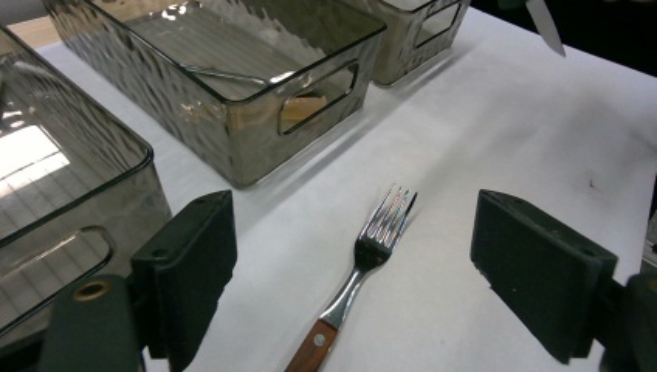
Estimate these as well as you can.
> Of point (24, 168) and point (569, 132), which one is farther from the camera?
point (569, 132)
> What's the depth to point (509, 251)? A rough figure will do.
about 8 centimetres
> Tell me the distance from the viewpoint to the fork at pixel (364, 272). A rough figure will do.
about 21 centimetres
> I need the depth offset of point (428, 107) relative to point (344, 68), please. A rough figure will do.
about 9 centimetres
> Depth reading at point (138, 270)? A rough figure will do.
about 6 centimetres
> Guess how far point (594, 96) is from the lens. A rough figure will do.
about 38 centimetres
